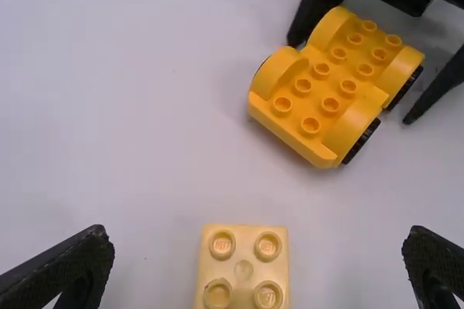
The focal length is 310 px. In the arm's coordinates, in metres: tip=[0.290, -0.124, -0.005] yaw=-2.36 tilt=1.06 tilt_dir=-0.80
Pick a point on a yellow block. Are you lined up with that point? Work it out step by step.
Yellow block: at (243, 282)
Going straight down, the gripper lands at: (255, 254)
Gap right in the image ≈ -0.004 m
Gap up in the image ≈ -0.009 m
Image right, in the arm's axes = (cos(yaw), sin(yaw)) = (cos(-2.36), sin(-2.36)) = (-0.710, -0.704)
Image up, in the arm's axes = (-sin(yaw), cos(yaw)) = (0.704, -0.710)
Move = gap right · image right + gap up · image up = -0.004 · (-0.710, -0.704) + (-0.009) · (0.704, -0.710) = (-0.003, 0.009) m
New position = tip + move = (0.290, -0.124) + (-0.003, 0.009) = (0.287, -0.115) m
Length of the move = √((-0.003)² + 0.009²) = 0.009 m
Lined up (within 0.02 m)? 0.009 < 0.02, so yes
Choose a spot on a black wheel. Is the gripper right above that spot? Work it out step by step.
Black wheel: at (375, 123)
Going straight down, the gripper lands at: (255, 254)
Gap right in the image ≈ 0.054 m
Gap up in the image ≈ 0.055 m
Image right, in the arm's axes = (cos(yaw), sin(yaw)) = (cos(-2.36), sin(-2.36)) = (-0.710, -0.704)
Image up, in the arm's axes = (-sin(yaw), cos(yaw)) = (0.704, -0.710)
Move = gap right · image right + gap up · image up = 0.054 · (-0.710, -0.704) + 0.055 · (0.704, -0.710) = (0.000, -0.077) m
New position = tip + move = (0.290, -0.124) + (0.000, -0.077) = (0.290, -0.201) m
Length of the move = √(0.000² + (-0.077)²) = 0.077 m
Lined up (within 0.02 m)? 0.077 ≥ 0.02, so no
